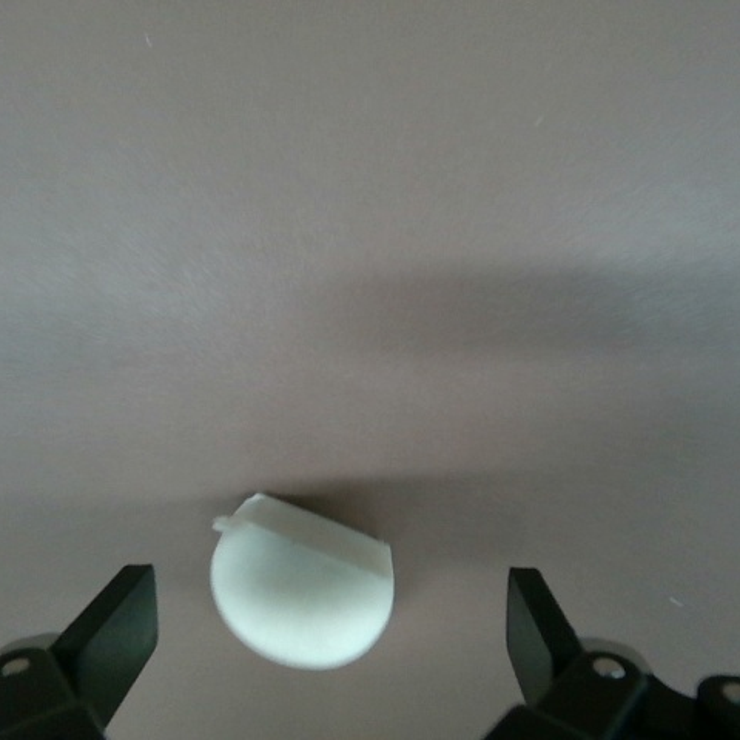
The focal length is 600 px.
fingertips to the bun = 4.4 cm
